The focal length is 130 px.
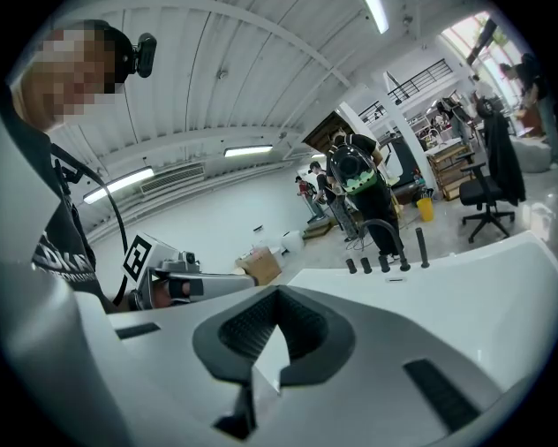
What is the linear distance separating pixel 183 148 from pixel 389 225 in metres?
2.617

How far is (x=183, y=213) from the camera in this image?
2527 mm

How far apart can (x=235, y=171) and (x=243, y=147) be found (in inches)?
40.44

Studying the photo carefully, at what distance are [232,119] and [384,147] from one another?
2.862m

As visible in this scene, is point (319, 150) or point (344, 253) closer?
point (344, 253)

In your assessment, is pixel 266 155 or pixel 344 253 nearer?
pixel 344 253

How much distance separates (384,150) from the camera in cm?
207.5

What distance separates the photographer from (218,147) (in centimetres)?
216.0

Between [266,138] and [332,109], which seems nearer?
[332,109]

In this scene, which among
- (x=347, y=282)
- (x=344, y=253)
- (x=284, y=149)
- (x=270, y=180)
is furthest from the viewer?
(x=270, y=180)

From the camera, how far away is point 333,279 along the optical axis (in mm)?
753

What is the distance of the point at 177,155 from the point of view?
1.724 meters

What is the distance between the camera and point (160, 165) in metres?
1.650

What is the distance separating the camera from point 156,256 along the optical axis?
0.133 meters

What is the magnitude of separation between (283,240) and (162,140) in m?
3.044

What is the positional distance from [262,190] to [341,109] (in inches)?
107.24

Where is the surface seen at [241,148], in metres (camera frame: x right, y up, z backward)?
(-0.645, 1.290, -2.071)

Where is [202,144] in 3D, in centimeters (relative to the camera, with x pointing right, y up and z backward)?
(-127.7, 132.7, -185.0)

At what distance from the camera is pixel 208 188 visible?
9.294 ft

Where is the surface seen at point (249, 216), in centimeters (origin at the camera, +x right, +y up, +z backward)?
(-74.2, 16.6, -328.2)

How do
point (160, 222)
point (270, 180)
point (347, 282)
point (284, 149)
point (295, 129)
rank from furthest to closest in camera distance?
1. point (270, 180)
2. point (284, 149)
3. point (295, 129)
4. point (160, 222)
5. point (347, 282)

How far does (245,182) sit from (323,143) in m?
2.393

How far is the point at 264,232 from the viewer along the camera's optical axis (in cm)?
338.3
